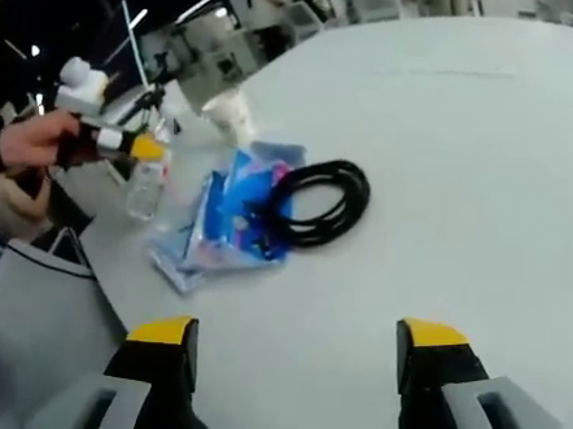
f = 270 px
How far does the camera sit from the spot at column 508, row 294? Round it.
Answer: approximately 0.14 metres
Nearer to camera: the spot at column 253, row 16, or the spot at column 239, row 65?
Answer: the spot at column 253, row 16
distance camera the spot at column 310, row 328
Round it.
Answer: approximately 0.19 metres
Tell me how far into the scene the spot at column 126, row 114 sits, measured from the camera. Round it.
Answer: approximately 0.51 metres
From this vantage point, how far off is the spot at column 127, row 305? Round it.
Answer: approximately 0.28 metres
